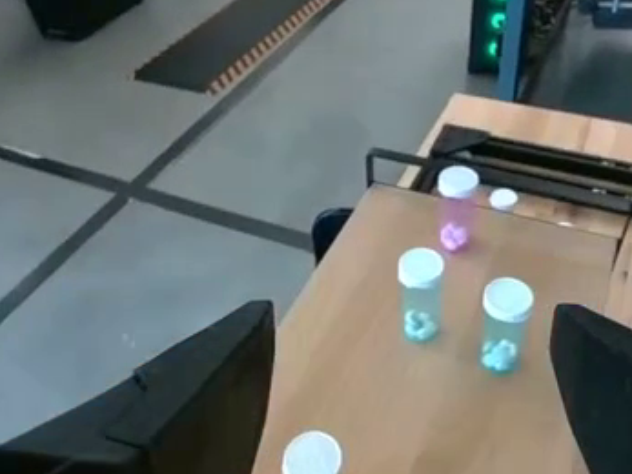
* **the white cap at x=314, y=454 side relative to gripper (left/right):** left
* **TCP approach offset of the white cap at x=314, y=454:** 11.6 centimetres
